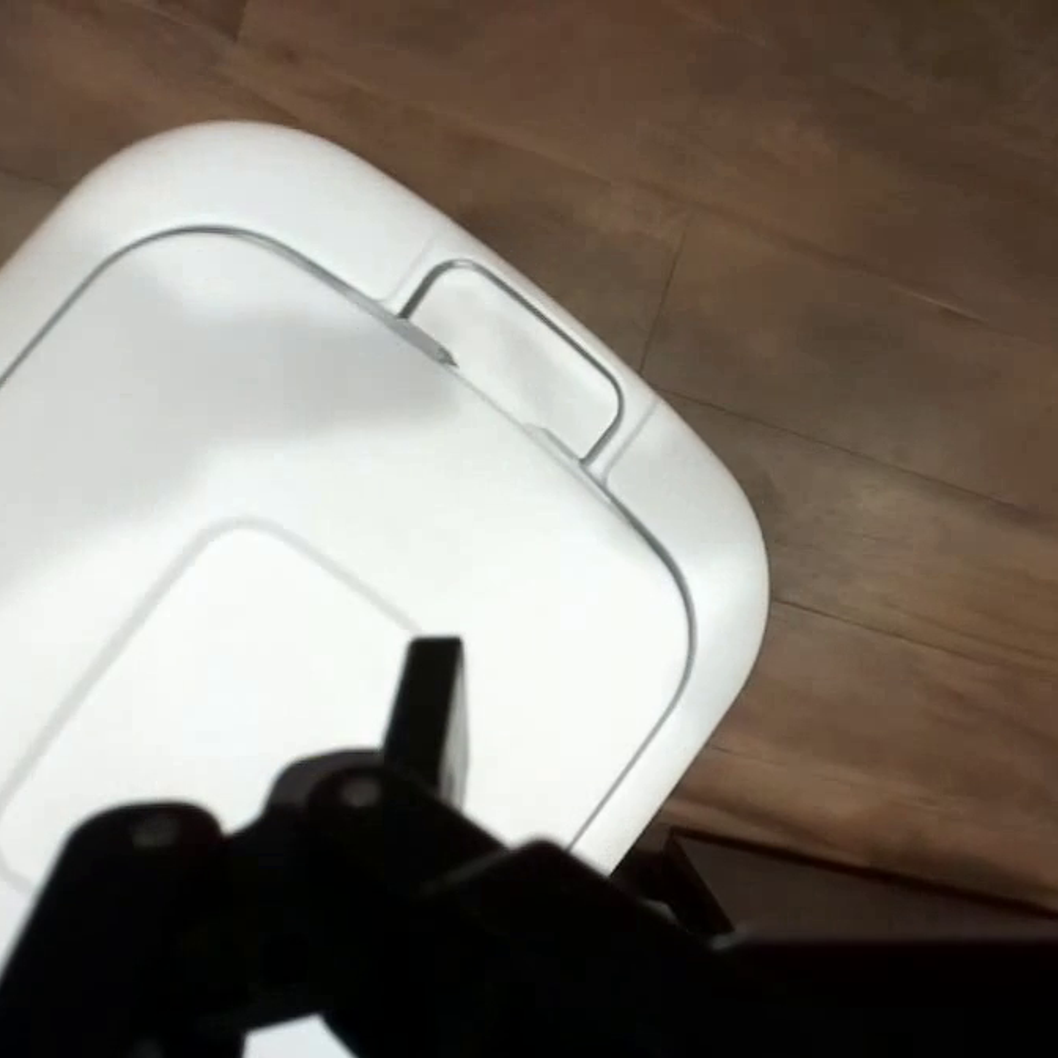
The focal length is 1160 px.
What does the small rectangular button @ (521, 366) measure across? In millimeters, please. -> Approx. 37 mm.
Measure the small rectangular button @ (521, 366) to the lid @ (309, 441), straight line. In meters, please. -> Approx. 0.082 m.
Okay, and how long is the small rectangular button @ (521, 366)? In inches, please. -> Approx. 3.4 in.
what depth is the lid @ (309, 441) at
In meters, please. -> Approx. 0.411 m.
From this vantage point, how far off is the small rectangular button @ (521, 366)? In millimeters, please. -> Approx. 427 mm.
